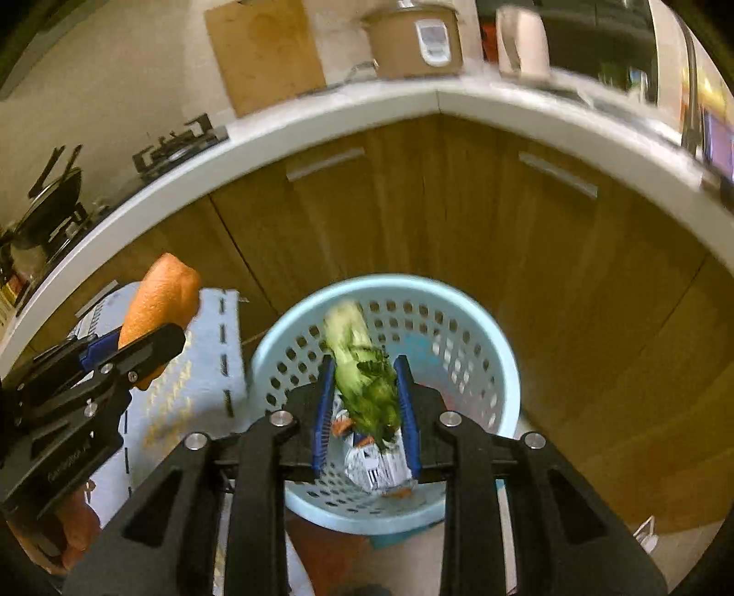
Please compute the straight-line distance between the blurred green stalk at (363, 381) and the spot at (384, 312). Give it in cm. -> Roughly 24.5 centimeters.
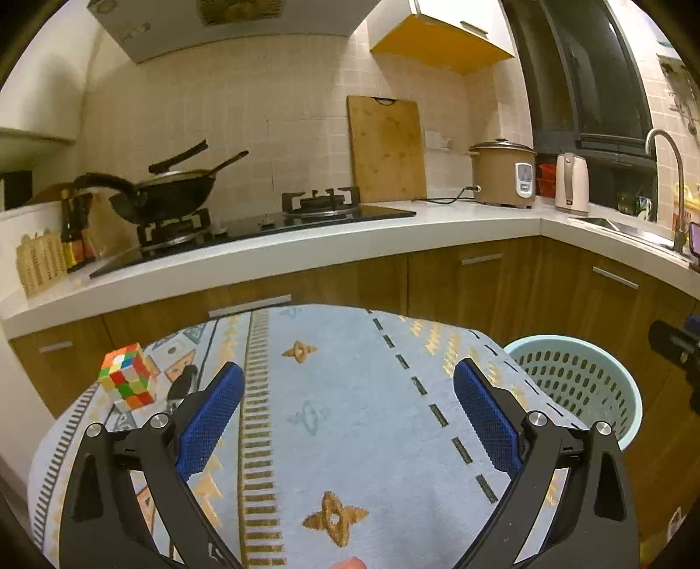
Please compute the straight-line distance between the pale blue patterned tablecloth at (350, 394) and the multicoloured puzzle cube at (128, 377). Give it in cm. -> Roughly 24.4 centimeters.
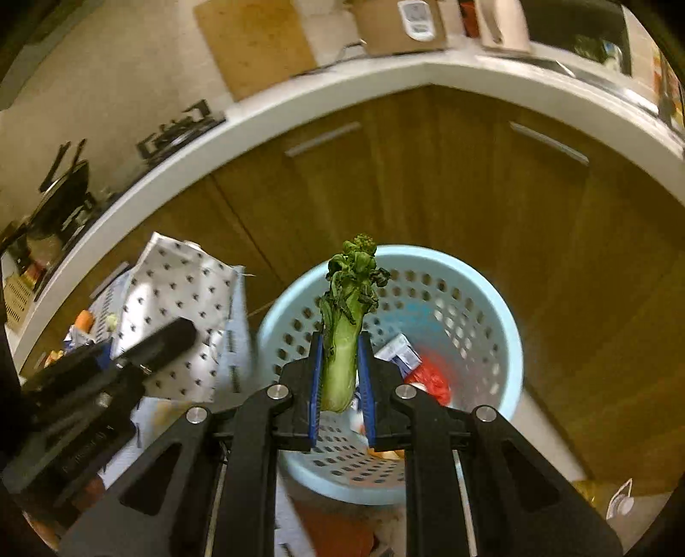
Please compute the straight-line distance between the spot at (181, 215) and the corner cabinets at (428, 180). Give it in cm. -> Roughly 53.7 centimeters.
